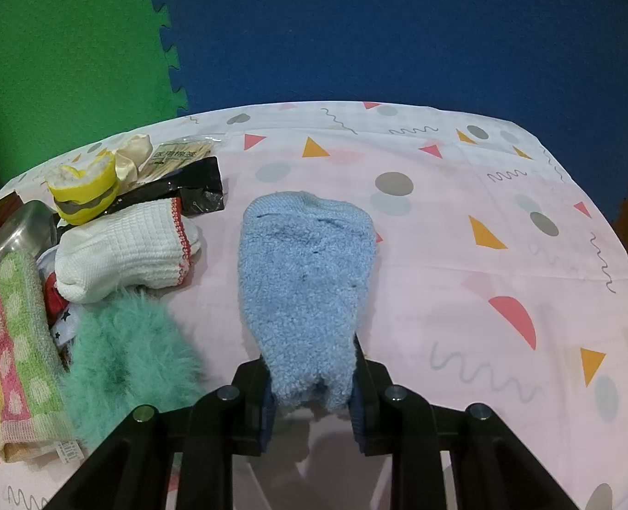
**Question:** The surface at (417, 169) is less than 10cm from camera, true? (Y/N)
**Answer:** N

**Question:** Check: the white knitted glove at pixel (130, 250) nearer than 8cm to camera? (Y/N)
**Answer:** N

**Question:** Work out how far the fluffy light blue sock at pixel (309, 287) is from the black packet at pixel (194, 190). [cm]
**Answer:** 13.2cm

**Question:** How far is the yellow toy at pixel (84, 190) from me, looking through this camera, in cm?
**Answer:** 11.9cm

**Question:** Verify: the fluffy light blue sock at pixel (309, 287) has smaller depth from the camera than the black packet at pixel (194, 190). (Y/N)
**Answer:** Y

**Question:** i need the depth for the pink patterned tablecloth at pixel (475, 232)
[cm]
**Answer:** 17.6cm

